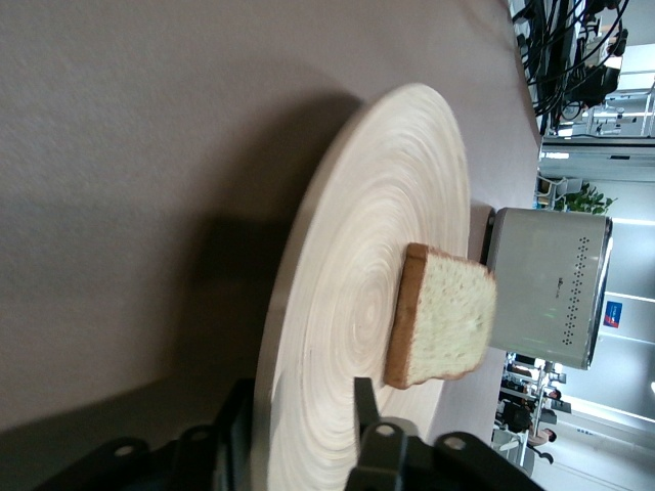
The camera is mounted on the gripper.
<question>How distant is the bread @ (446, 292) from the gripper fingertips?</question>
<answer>around 189 millimeters</answer>
